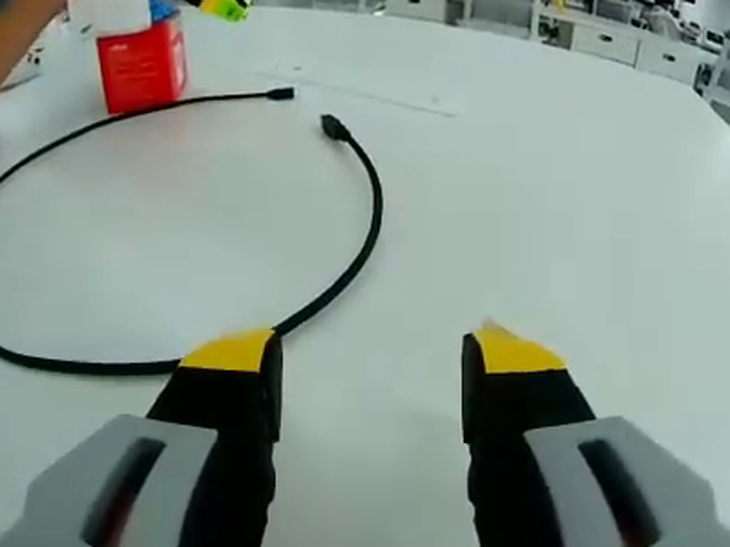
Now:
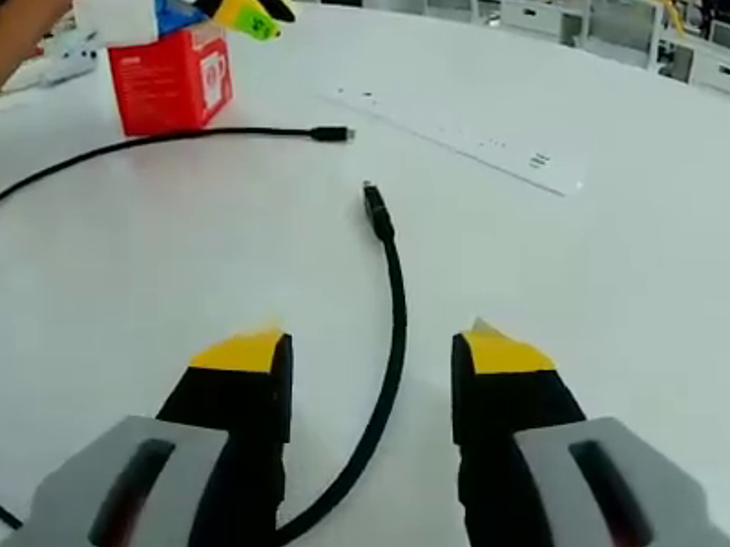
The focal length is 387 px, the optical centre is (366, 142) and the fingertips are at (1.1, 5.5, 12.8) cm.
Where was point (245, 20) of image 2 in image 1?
[222, 9]
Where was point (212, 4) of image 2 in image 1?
out of view
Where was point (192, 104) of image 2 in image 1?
[169, 81]
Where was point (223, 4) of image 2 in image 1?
out of view
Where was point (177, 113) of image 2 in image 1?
[156, 90]
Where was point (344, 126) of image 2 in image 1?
[291, 87]
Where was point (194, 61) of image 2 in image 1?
[170, 46]
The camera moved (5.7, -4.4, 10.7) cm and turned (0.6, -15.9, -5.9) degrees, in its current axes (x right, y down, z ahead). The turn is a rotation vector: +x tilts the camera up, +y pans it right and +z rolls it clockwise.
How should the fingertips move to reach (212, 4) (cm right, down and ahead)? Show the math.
Match in image 1: out of view, so can't triangulate
Estimated depth ≈ 24.4 cm
Right of the camera ≈ -10.8 cm
Down from the camera ≈ -9.7 cm
From the fingertips = (right, down, depth) − fingertips = (-10.8, -9.7, 24.4) − (1.1, 5.5, 12.8) = (-11.9, -15.2, 11.6) cm
Between the fingers? no
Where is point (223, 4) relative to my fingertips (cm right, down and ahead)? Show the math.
Match in image 1: out of view, so can't triangulate
Estimated depth ≈ 24.5 cm
Right of the camera ≈ -10.0 cm
Down from the camera ≈ -9.7 cm
From the fingertips = (right, down, depth) − fingertips = (-10.0, -9.7, 24.5) − (1.1, 5.5, 12.8) = (-11.1, -15.2, 11.7) cm
Between the fingers? no
